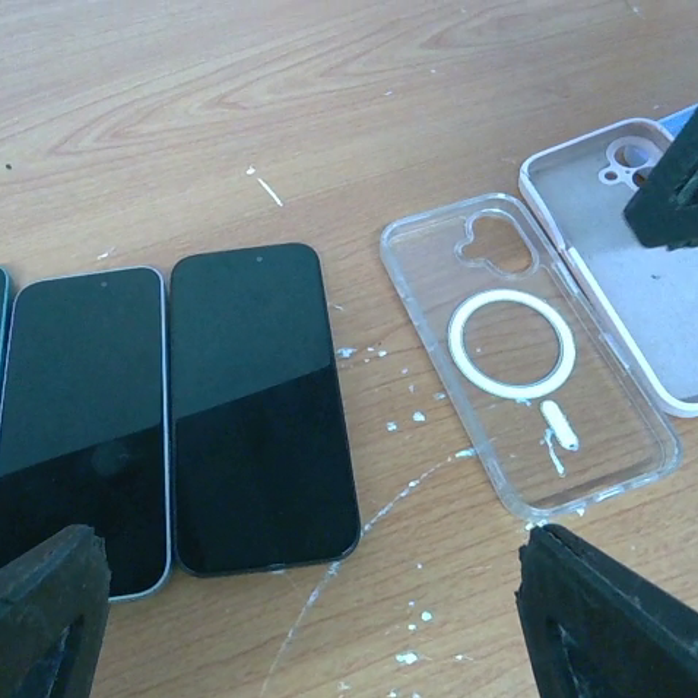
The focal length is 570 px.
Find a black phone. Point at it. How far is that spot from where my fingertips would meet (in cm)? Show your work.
Where the fingertips would meet: at (312, 561), depth: about 9.5 cm
Black phone: at (259, 409), depth: about 23.7 cm
Forward = object depth - fingertip depth = 23.7 - 9.5 = 14.2 cm
Right of the fingertips: about -2.0 cm
Down from the fingertips: about -1.1 cm
Straight-line distance = sqrt(forward^2 + right^2 + down^2) = sqrt(14.2^2 + (-2.0)^2 + (-1.1)^2) = 14.4 cm
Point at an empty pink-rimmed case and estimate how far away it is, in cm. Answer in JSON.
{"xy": [684, 298], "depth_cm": 25.7}
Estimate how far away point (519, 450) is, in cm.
23.4
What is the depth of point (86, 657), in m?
0.088
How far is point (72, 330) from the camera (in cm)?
25.6
